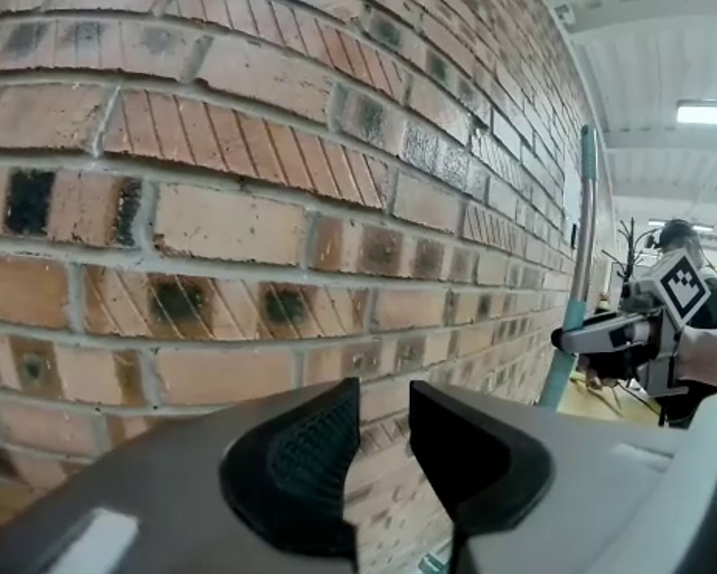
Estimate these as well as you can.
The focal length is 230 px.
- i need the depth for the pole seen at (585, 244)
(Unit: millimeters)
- 204 millimeters
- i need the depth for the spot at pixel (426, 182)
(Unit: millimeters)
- 243 millimeters
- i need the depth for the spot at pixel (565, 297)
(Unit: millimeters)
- 735 millimeters
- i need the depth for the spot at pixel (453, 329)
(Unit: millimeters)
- 326 millimeters
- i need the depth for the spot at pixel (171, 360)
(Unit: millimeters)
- 154 millimeters
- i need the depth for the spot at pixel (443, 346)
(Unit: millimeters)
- 320 millimeters
